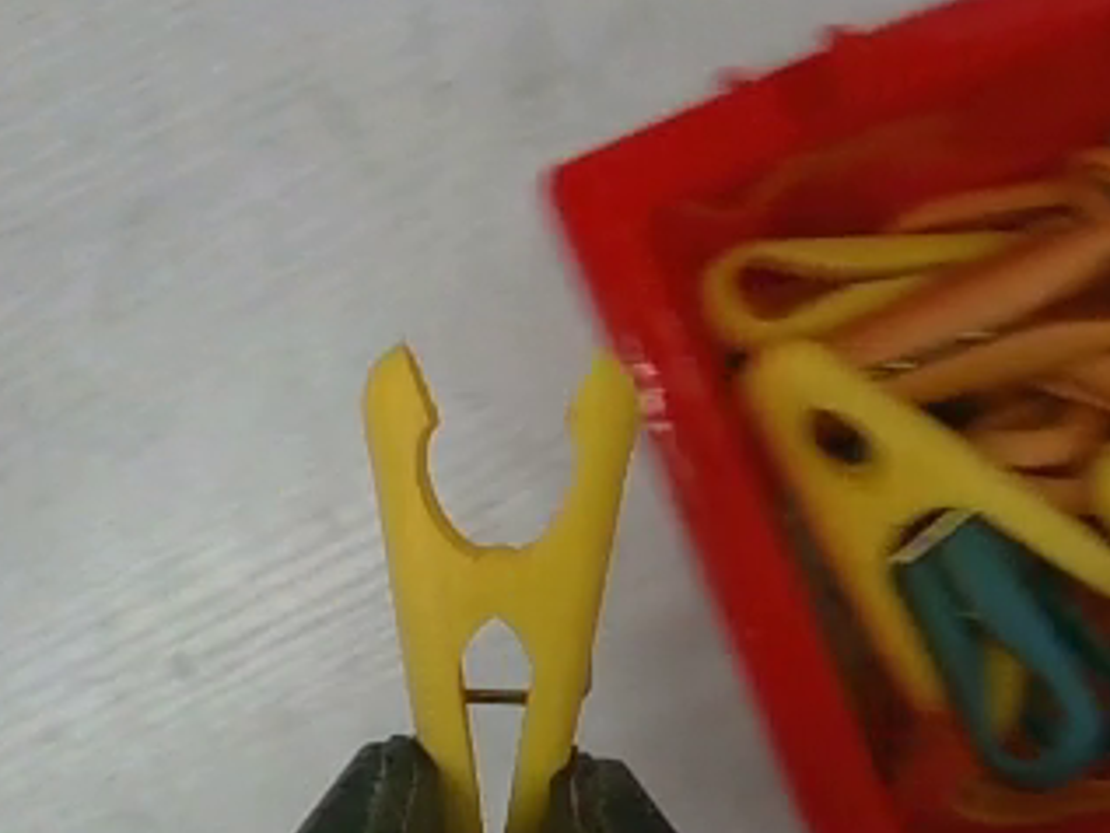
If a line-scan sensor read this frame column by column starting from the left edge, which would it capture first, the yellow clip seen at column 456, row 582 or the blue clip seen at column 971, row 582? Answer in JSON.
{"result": "the yellow clip"}
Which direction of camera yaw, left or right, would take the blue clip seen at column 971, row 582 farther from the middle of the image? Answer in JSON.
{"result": "left"}
